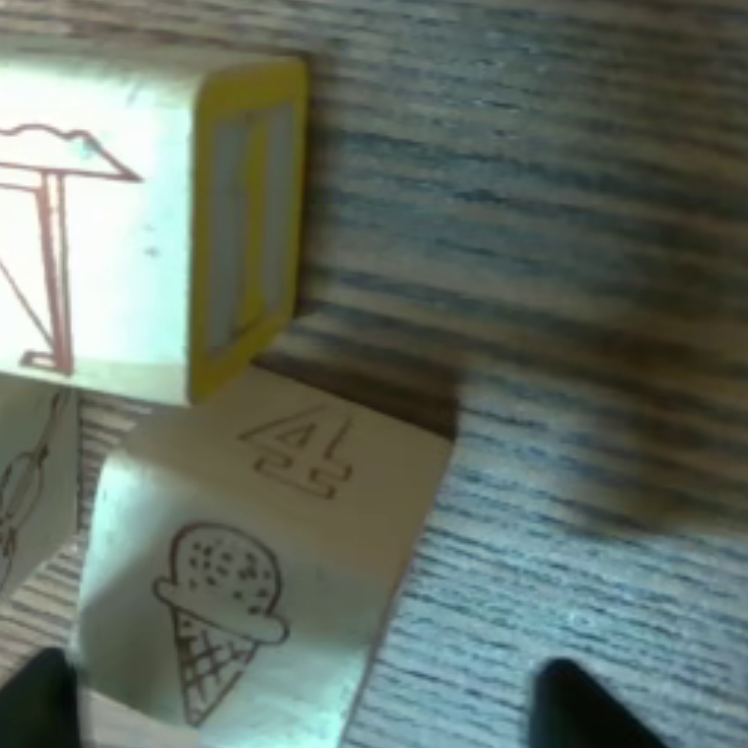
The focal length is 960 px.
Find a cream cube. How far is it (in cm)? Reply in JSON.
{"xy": [270, 486], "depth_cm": 9.2}
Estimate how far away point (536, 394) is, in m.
0.11
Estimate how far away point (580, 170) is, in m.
0.10
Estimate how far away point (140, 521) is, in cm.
9.0
